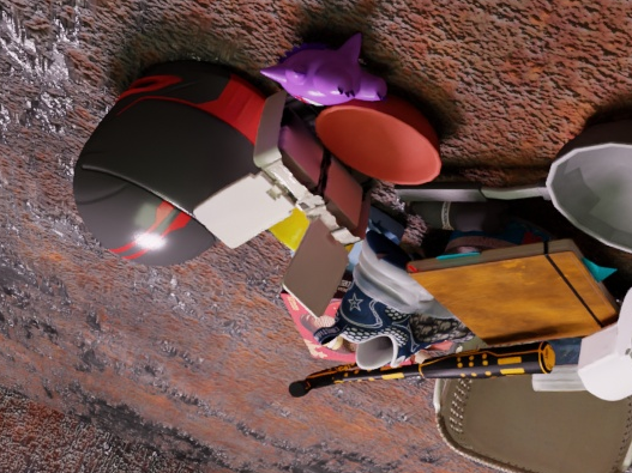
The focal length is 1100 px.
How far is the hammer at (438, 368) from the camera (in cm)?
126.3
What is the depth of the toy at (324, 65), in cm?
93.4
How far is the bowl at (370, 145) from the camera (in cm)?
100.9
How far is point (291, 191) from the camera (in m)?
0.991
